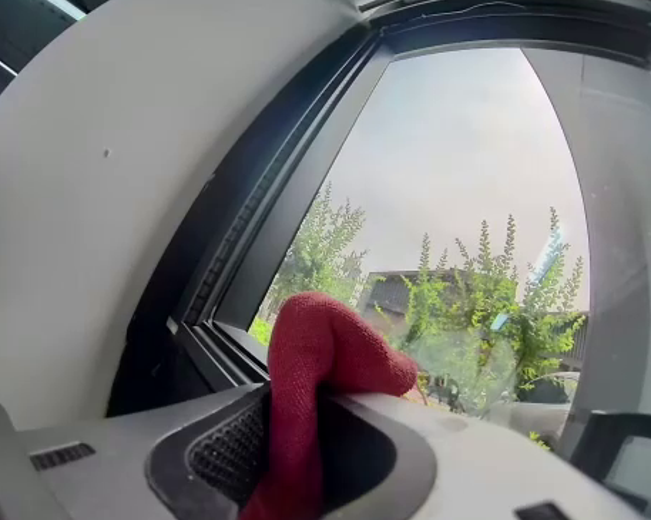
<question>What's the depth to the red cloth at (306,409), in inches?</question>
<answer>3.0</answer>
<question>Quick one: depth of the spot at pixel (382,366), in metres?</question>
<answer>0.091</answer>
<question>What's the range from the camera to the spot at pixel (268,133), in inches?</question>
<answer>10.3</answer>
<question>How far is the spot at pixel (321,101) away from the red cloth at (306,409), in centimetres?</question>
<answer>36.6</answer>
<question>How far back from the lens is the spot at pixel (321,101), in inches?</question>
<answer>11.4</answer>
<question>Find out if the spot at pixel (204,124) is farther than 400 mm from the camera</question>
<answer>no</answer>
